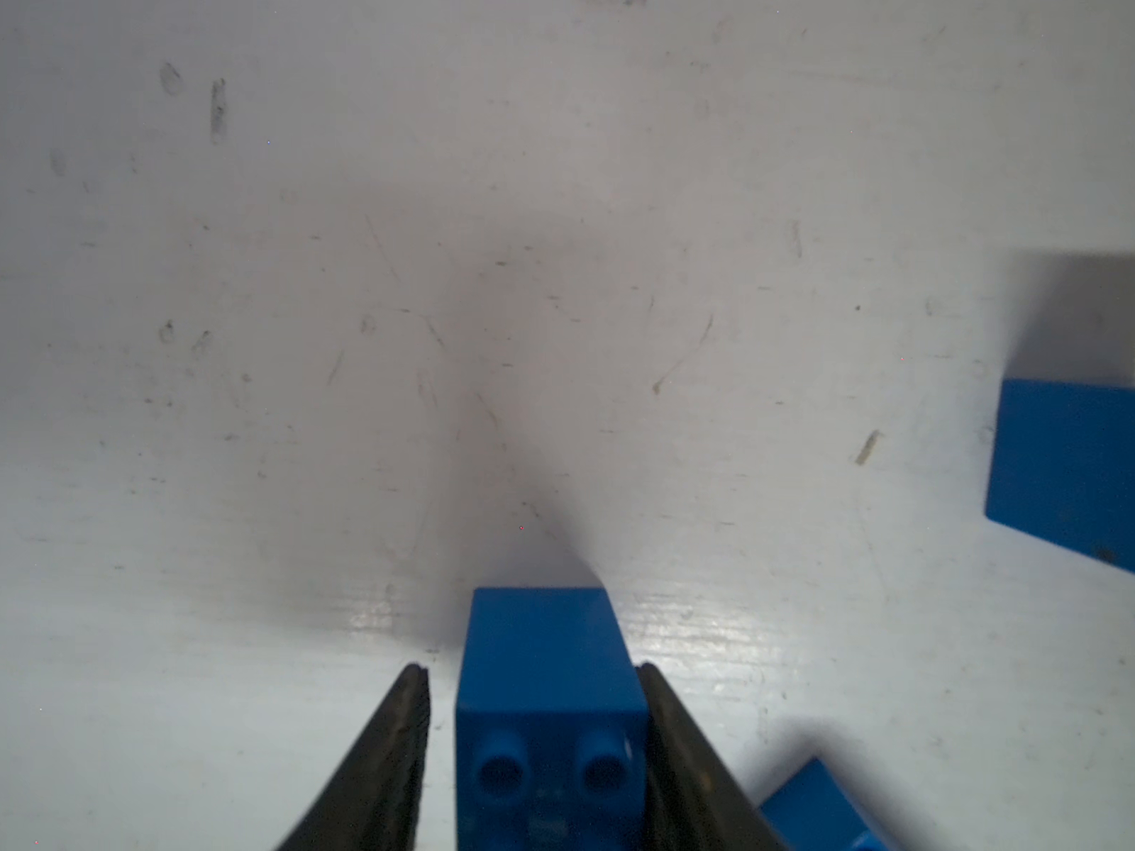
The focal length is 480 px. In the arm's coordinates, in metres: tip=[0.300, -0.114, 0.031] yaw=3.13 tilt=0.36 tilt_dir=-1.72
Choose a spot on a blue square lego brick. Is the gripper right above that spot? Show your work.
Blue square lego brick: at (550, 716)
Spot straight below the gripper: (526, 686)
Gap right in the picture: about 0.003 m
Gap up in the picture: about 0.008 m, after correcting for the viewing angle (in raw pixels, the point is below the landing spot)
Picture right, in the arm's axes = (cos(yaw), sin(yaw)) = (cos(3.13), sin(3.13)) = (-1.000, 0.012)
Picture up, in the arm's axes = (-sin(yaw), cos(yaw)) = (-0.012, -1.000)
Move = gap right * picture right + gap up * picture up = 0.003 * (-1.000, 0.012) + 0.008 * (-0.012, -1.000) = (-0.003, -0.008) m
New position = tip + move = (0.300, -0.114) + (-0.003, -0.008) = (0.297, -0.122) m
Distance to move = sqrt((-0.003)^2 + (-0.008)^2) = 0.009 m
Lined up (within 0.02 m)? 0.009 < 0.02, so yes
